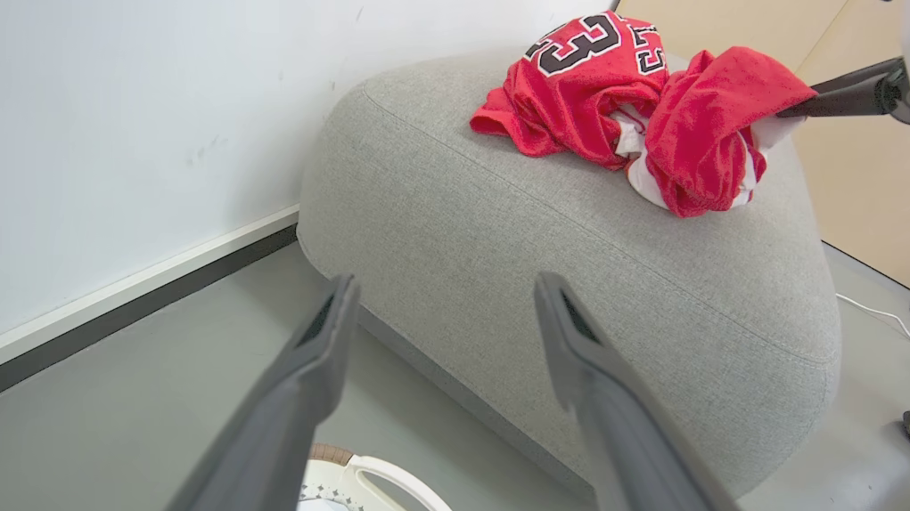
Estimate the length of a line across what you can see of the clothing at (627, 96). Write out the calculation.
Real size ≈ 21.7 cm
Edges: (524, 55), (760, 151)
Apparent size = √((760 − 524)² + (151 − 55)²) = 255 px
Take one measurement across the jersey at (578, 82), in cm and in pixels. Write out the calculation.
Real size ≈ 14.6 cm
Edges: (542, 155), (613, 13)
Apparent size = √((613 − 542)² + (155 − 13)²) = 159 px
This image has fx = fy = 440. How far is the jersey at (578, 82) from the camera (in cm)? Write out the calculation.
Depth = focal length × real size ÷ apparent size = 440 × 14.6 ÷ 159 = 40.4 cm
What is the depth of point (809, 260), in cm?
40.0
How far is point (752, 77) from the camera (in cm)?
31.4
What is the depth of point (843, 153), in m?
1.255
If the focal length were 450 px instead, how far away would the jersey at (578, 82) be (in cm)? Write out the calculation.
Depth = focal length × real size ÷ apparent size = 450 × 14.6 ÷ 159 = 41.3 cm
